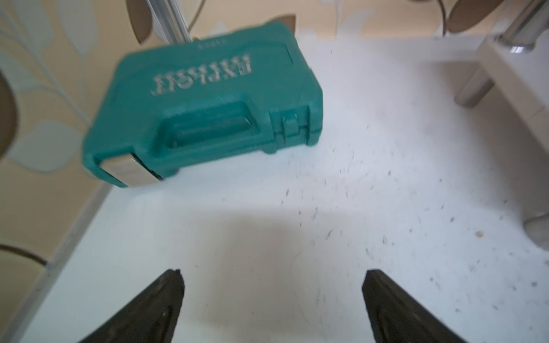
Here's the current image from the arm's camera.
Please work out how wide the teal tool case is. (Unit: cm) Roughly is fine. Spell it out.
Twenty-three centimetres
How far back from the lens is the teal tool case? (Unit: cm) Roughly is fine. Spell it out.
Twenty centimetres
